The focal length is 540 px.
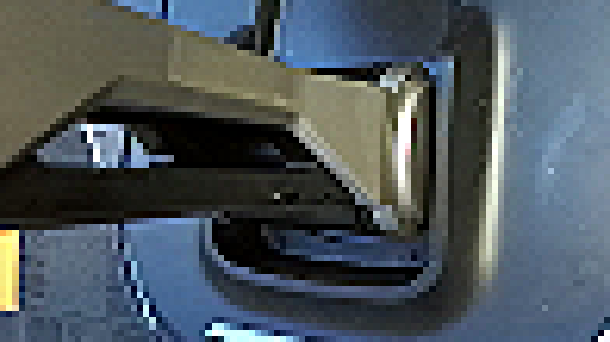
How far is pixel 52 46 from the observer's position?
0.171 metres

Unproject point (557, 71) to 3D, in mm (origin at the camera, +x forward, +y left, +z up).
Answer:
(385, -185, 73)

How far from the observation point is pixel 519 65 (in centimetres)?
39.8

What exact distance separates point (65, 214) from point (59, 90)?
42 millimetres

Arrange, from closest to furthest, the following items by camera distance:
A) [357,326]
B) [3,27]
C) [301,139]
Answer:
[3,27]
[301,139]
[357,326]

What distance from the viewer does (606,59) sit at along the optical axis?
370mm

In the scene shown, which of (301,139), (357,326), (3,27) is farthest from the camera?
(357,326)

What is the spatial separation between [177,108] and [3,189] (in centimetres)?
7.2

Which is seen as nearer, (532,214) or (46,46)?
(46,46)

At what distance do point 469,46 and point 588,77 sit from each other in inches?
3.48

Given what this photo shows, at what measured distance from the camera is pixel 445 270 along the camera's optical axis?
40.3cm

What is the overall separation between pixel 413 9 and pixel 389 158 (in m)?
0.183

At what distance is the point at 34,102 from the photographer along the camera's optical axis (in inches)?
6.56

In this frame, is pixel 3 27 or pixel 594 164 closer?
pixel 3 27

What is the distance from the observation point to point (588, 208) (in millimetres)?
366

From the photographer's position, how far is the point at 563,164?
0.377 meters

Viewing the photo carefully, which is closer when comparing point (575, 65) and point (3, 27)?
point (3, 27)

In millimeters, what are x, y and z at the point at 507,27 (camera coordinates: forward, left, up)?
(406, -154, 109)

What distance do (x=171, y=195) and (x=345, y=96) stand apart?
0.429 ft

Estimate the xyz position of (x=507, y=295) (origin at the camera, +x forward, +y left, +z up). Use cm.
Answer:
(38.6, -14.9, -9.2)

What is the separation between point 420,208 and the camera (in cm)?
38.2

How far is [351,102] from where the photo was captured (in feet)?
1.063

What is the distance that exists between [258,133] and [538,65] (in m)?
0.218
